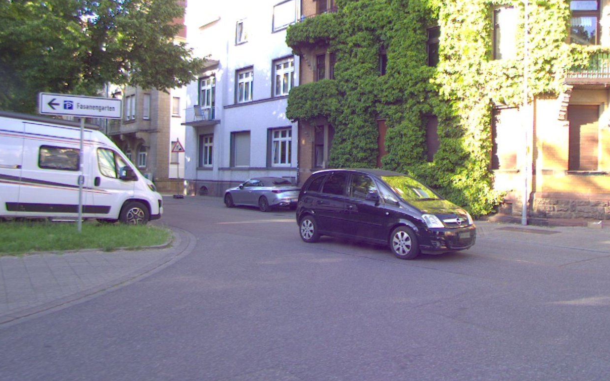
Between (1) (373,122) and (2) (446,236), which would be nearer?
(2) (446,236)

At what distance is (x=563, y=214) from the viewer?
603 inches

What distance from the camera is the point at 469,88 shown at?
16.6 meters

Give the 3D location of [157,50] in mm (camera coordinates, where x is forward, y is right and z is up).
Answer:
(15791, -4808, 4391)

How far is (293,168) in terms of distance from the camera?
25.2m

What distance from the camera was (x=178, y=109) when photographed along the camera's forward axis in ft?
129

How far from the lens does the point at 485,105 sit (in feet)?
54.8

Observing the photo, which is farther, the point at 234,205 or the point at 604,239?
the point at 234,205

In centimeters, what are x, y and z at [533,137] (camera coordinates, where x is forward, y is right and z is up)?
(1550, 739, 164)

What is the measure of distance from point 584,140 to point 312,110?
36.2 ft

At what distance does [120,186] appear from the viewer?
1245cm

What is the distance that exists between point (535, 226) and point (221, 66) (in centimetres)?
2192

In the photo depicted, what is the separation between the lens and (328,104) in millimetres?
21358

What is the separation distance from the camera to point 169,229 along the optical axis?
492 inches

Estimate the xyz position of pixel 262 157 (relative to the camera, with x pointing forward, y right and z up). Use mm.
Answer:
(27223, -2329, 1787)

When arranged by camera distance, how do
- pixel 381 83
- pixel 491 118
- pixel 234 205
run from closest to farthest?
pixel 491 118 < pixel 381 83 < pixel 234 205

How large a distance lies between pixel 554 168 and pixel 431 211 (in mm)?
8903

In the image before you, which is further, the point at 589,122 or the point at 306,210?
the point at 589,122

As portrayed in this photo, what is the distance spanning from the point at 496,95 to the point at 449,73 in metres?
2.04

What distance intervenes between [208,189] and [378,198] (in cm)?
2328

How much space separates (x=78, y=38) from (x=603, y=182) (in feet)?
55.1

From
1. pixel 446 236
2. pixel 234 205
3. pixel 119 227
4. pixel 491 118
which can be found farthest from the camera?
pixel 234 205

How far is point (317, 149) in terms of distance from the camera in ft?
80.1
